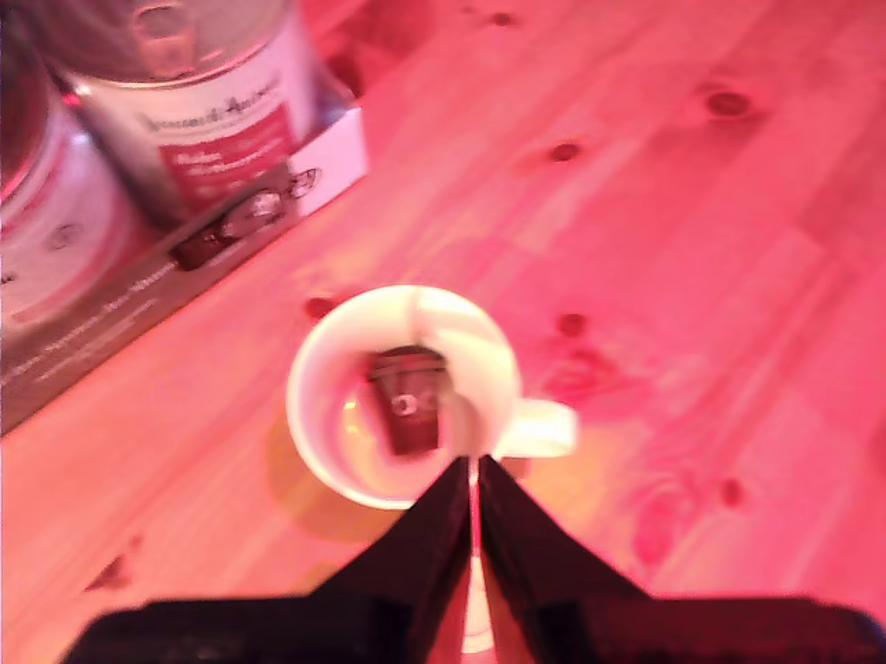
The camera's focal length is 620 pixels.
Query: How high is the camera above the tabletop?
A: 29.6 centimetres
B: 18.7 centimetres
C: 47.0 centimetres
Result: A
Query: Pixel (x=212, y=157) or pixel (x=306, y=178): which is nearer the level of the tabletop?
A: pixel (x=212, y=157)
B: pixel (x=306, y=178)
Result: B
